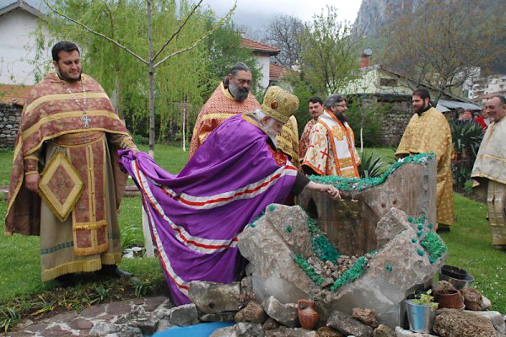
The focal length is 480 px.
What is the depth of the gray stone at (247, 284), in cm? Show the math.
Edge pixels: (246, 276), (247, 294)
Actual size ≈ 14.4 cm
Size in the image = √((247 - 246)² + (294 - 276)²) = 18 px
Distance from the camera = focal length × actual size / size in the image = 480 × 14.4 / 18 = 384.0 cm
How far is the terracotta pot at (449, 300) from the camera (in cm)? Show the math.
Edge pixels: (435, 299), (463, 299)
Actual size ≈ 20.2 cm
Size in the image = 463 - 435 = 28 px
Distance from the camera = focal length × actual size / size in the image = 480 × 20.2 / 28 = 346.3 cm
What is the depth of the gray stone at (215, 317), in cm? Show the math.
Edge pixels: (199, 316), (234, 316)
Actual size ≈ 28.0 cm
Size in the image = 234 - 199 = 35 px
Distance from the camera = focal length × actual size / size in the image = 480 × 28.0 / 35 = 384.0 cm
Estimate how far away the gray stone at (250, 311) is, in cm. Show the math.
Edge pixels: (234, 316), (266, 316)
Actual size ≈ 24.4 cm
Size in the image = 266 - 234 = 32 px
Distance from the camera = focal length × actual size / size in the image = 480 × 24.4 / 32 = 366.0 cm
